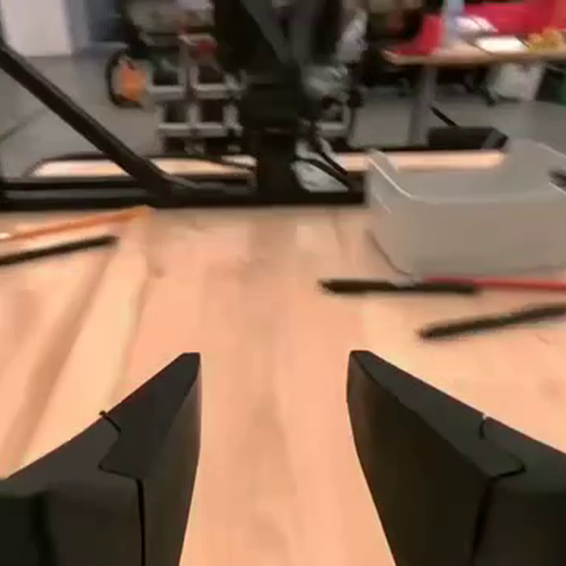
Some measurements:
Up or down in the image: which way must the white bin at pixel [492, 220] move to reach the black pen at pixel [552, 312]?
Down.
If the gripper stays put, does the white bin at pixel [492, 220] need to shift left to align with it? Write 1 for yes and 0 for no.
1
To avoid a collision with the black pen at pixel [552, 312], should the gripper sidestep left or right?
Left.
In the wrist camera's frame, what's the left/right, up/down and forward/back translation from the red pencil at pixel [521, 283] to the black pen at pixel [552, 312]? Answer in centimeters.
0.6 cm right, then 2.4 cm down, then 3.5 cm back.
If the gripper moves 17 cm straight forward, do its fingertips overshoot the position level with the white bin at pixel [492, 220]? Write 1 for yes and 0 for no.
0
